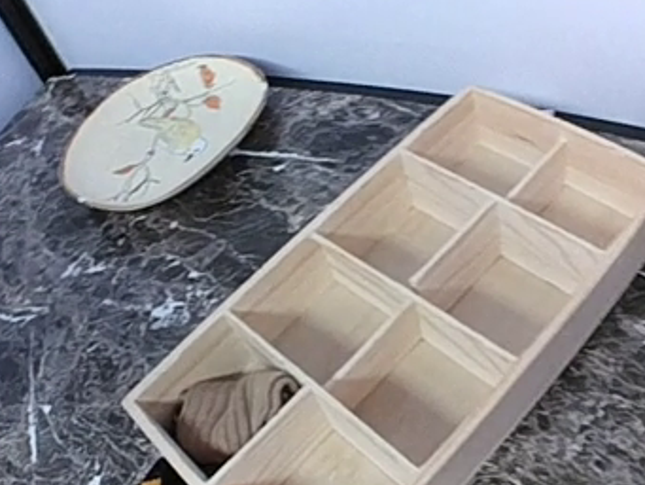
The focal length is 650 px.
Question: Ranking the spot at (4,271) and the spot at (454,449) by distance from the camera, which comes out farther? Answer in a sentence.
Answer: Between the spot at (4,271) and the spot at (454,449), the object deeper in the scene is the spot at (4,271).

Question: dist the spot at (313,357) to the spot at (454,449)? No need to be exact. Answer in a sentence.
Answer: The vector from the spot at (313,357) to the spot at (454,449) has a length of 13 cm.

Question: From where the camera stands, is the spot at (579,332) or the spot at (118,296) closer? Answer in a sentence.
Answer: Depth-wise, of the spot at (579,332) and the spot at (118,296), the nearer is the spot at (579,332).

